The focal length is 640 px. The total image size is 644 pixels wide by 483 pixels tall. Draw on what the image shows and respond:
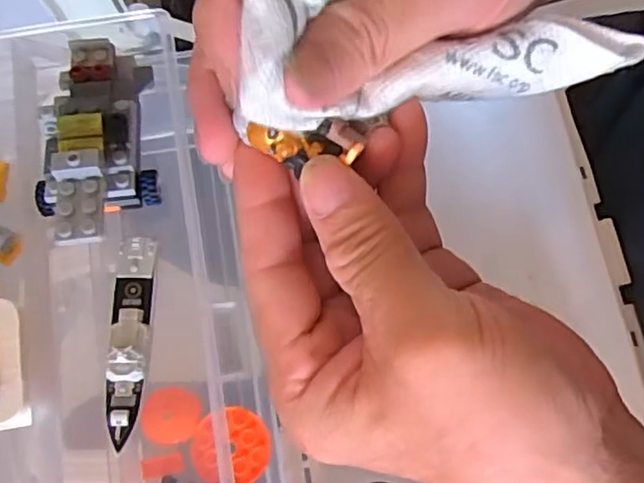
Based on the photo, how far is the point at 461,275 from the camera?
23.9cm

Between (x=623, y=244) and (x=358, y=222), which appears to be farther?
(x=623, y=244)

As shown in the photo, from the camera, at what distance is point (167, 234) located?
1.409 ft

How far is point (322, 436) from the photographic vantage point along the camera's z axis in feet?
0.638

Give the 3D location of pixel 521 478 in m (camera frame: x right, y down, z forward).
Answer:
(0.054, 0.065, 0.174)

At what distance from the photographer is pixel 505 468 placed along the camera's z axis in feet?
0.573

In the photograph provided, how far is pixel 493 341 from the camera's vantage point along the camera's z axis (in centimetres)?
17.1

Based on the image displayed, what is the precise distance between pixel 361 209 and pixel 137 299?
94mm

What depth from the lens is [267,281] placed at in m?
0.208

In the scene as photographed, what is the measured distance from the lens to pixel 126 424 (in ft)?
0.730

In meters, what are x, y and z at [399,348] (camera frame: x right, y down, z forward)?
(0.021, 0.029, 0.172)

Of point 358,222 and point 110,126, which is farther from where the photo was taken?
point 110,126

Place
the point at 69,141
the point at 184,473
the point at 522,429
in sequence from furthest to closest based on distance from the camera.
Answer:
the point at 184,473 → the point at 69,141 → the point at 522,429

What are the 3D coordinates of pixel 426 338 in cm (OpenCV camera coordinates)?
(2.8, 2.6, 16.9)

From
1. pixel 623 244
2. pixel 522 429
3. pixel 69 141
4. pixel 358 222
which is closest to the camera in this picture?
pixel 522 429

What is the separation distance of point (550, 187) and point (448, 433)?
21.3 centimetres

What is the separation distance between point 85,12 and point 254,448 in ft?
1.764

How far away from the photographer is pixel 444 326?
0.171 m

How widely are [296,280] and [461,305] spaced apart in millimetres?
58

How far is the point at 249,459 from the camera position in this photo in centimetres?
25.7

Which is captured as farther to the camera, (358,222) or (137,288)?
(137,288)

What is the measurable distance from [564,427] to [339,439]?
64 millimetres

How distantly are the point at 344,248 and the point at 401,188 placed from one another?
0.046 m
